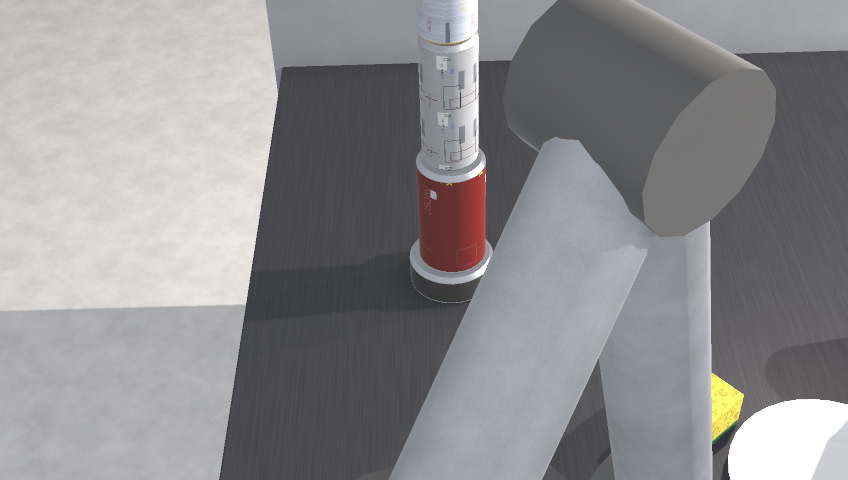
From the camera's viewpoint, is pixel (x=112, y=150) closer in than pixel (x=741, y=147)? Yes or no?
no
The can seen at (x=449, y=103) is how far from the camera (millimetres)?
About 1011 millimeters.
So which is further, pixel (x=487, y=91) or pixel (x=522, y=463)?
Pixel (x=487, y=91) is the more distant one.
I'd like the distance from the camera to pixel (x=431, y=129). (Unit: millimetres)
It's about 1037 millimeters away.
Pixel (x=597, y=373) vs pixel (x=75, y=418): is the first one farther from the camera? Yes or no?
no
